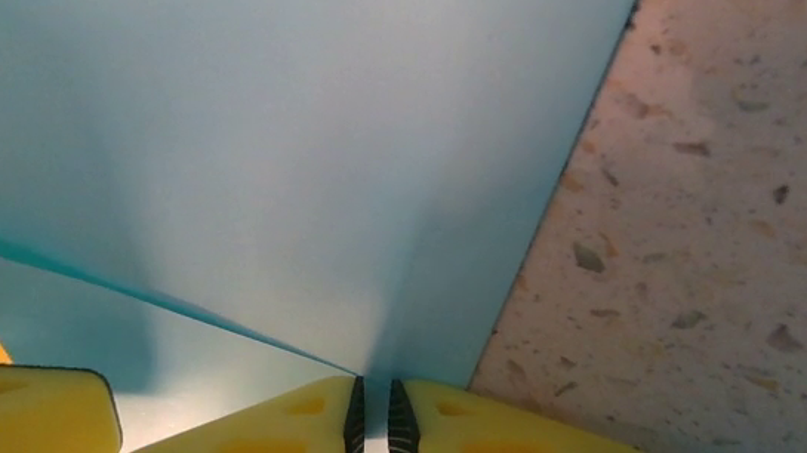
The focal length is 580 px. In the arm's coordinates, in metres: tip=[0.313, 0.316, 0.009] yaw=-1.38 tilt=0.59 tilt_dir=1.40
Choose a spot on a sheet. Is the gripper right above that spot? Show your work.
Sheet: pixel (310, 52)
Where the gripper would land: (385, 400)
Offset right in the picture ~ -0.013 m
Offset up in the picture ~ 0.055 m
Picture right, in the arm's axes = (cos(yaw), sin(yaw)) = (cos(-1.38), sin(-1.38)) = (0.190, -0.982)
Picture up, in the arm's axes = (-sin(yaw), cos(yaw)) = (0.982, 0.190)
Move = offset right * picture right + offset up * picture up = -0.013 * (0.190, -0.982) + 0.055 * (0.982, 0.190) = (0.052, 0.023) m
Goal = tip + move = (0.313, 0.316) + (0.052, 0.023) = (0.365, 0.339) m
Distance to move = sqrt(0.052**2 + 0.023**2) = 0.057 m
Lined up (within 0.02 m)? 0.057 >= 0.02, so no
